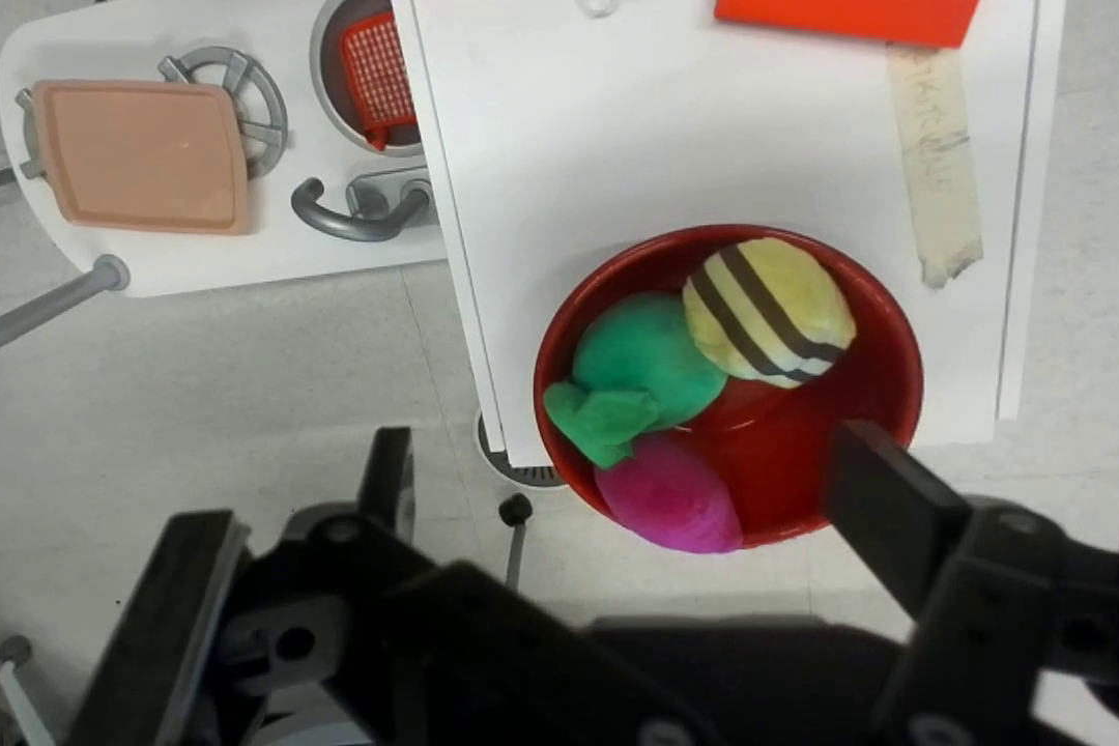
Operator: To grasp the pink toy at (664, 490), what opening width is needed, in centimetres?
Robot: 4.5
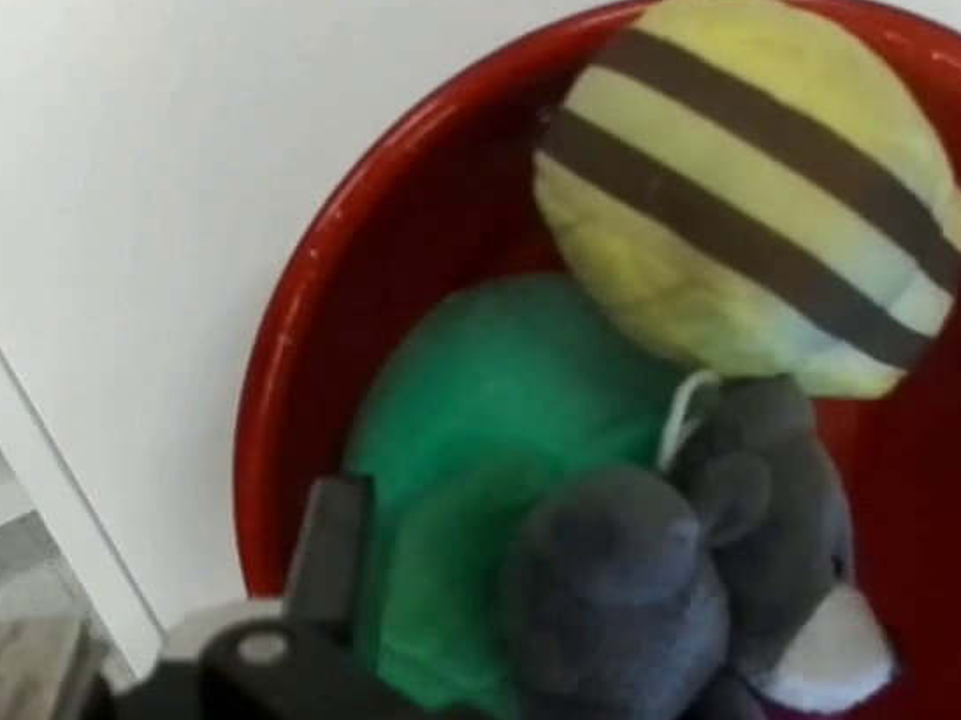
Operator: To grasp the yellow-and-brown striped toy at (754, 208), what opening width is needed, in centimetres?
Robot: 4.8
